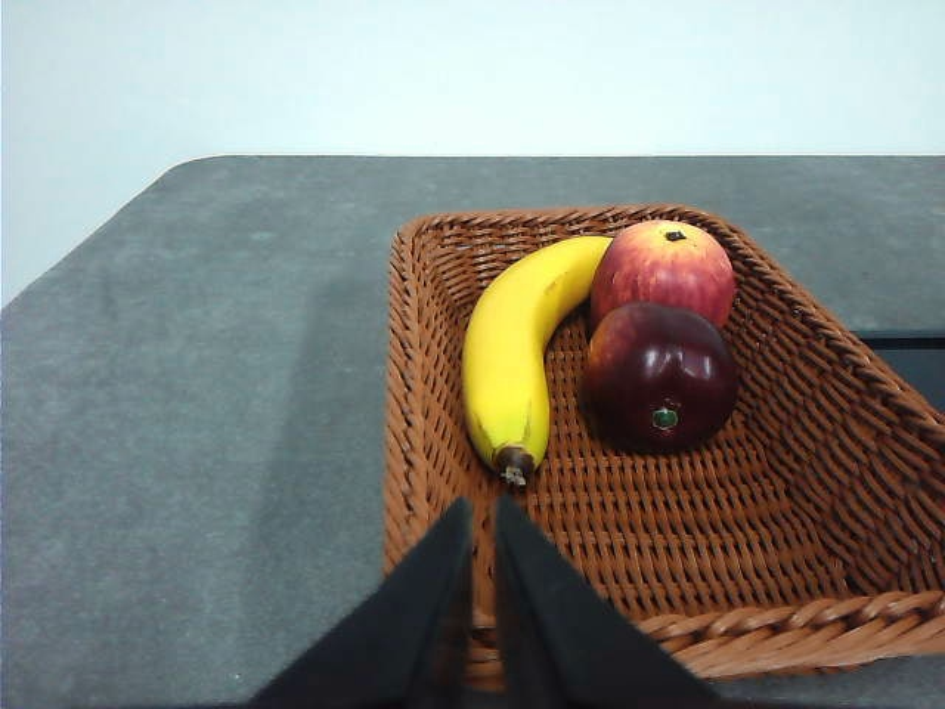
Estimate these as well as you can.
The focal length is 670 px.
Image-space vertical direction needed to move the tray near (x=778, y=547) onto the dark purple fruit near (x=660, y=372): up or down?
=> up
Which way must the tray near (x=778, y=547) move to be centred horizontally in the photo, right or left?
=> left
Which way, left or right, should the banana be dragged across the image to reach the dark purple fruit near (x=660, y=372)?
=> right
if the fingers only open to 100 mm, is the dark purple fruit near (x=660, y=372) narrow enough for them?
=> yep
Which side is the red apple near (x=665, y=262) on compared to the banana in the image, right or left?
=> right
